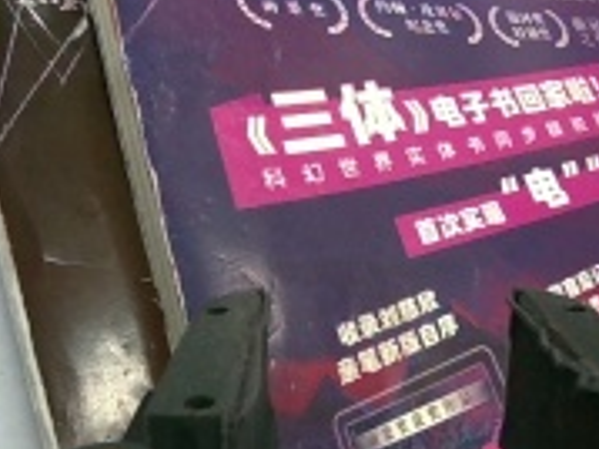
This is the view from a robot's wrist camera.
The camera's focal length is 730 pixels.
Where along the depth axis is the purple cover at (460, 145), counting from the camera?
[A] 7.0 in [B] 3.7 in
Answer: [A]
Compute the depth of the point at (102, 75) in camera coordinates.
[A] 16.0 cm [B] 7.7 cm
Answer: [A]
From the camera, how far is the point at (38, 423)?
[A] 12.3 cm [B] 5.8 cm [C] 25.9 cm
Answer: [A]
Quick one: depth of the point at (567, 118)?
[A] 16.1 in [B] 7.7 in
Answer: [B]
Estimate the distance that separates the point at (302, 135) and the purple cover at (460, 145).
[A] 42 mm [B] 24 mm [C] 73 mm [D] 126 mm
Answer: [A]
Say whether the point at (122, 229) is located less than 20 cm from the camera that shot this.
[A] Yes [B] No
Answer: [A]
